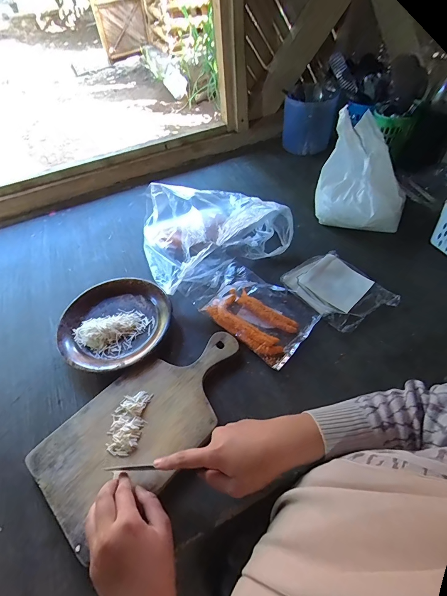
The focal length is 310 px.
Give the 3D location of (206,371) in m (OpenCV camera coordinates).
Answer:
(-0.025, 0.111, 0.471)

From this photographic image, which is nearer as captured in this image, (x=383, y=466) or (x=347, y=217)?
(x=383, y=466)

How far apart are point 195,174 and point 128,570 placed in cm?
88.4

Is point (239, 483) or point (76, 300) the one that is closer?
point (239, 483)

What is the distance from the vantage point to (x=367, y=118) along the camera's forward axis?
0.60 m

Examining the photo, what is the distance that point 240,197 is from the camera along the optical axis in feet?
2.45

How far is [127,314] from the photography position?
1.806ft

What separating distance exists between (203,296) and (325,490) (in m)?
0.36

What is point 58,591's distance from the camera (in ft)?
1.07

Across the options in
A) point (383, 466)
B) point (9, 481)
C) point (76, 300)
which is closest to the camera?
point (383, 466)

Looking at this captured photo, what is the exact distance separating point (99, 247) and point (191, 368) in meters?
0.38

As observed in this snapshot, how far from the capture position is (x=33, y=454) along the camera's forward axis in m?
0.40

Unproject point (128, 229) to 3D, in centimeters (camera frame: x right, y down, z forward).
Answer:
(-22.3, -16.1, 72.6)

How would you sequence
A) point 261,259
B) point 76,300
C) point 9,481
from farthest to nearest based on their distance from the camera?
point 261,259 → point 76,300 → point 9,481

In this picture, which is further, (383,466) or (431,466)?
(383,466)

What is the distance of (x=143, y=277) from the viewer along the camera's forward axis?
612 millimetres

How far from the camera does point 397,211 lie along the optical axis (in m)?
0.64

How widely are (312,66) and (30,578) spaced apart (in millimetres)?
1357

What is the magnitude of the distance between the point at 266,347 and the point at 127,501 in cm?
27.2

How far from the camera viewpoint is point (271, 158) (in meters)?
0.86

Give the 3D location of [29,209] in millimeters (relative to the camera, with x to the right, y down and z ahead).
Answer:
(-523, -239, 837)

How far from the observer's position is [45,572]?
33.9 cm

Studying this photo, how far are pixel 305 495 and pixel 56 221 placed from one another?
2.527ft
